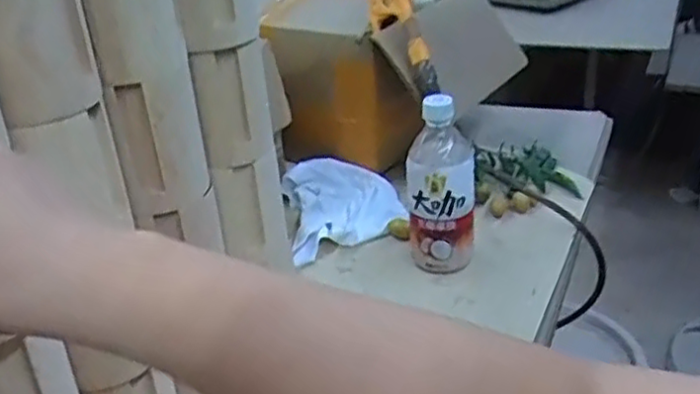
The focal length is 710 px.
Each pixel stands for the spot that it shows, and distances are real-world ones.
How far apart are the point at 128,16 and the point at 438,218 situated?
377mm

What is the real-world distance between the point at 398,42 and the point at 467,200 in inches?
9.08

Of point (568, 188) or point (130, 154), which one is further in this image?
point (568, 188)

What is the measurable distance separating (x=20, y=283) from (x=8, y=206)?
28mm

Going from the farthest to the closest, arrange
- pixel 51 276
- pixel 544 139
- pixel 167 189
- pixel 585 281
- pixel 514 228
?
pixel 544 139 → pixel 585 281 → pixel 514 228 → pixel 167 189 → pixel 51 276

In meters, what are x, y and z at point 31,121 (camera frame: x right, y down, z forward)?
(-0.183, -0.043, 0.406)

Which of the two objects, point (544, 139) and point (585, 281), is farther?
point (544, 139)

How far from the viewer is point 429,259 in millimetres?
755

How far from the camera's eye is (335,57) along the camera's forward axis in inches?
34.55

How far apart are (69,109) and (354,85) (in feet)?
1.63

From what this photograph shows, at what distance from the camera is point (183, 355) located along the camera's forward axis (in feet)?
0.81

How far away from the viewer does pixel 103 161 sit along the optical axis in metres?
0.46

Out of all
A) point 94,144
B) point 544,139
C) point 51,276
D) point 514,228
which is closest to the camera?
point 51,276

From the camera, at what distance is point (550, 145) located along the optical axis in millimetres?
1190

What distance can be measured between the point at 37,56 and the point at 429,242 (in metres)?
0.44

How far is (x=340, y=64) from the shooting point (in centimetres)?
87.9

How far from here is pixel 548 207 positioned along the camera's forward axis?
2.670 feet

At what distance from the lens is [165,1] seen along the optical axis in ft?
1.55

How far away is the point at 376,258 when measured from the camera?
31.15 inches

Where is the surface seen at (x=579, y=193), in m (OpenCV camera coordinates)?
(0.283, -0.004, 0.873)

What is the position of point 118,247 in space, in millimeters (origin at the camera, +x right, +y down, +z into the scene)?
(-83, 18, 255)

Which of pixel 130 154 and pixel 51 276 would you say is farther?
pixel 130 154

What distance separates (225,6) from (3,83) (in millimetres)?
182
